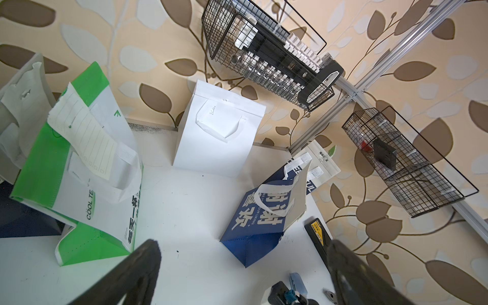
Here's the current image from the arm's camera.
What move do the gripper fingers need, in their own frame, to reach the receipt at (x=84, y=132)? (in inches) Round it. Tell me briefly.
8 inches to the left, 0 inches up and 6 inches forward from the fingertips.
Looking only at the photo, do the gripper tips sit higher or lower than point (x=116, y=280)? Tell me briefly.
In the photo, the gripper tips appear higher than point (x=116, y=280).
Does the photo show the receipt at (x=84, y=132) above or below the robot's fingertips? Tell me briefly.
In the photo, the receipt at (x=84, y=132) is above the robot's fingertips.
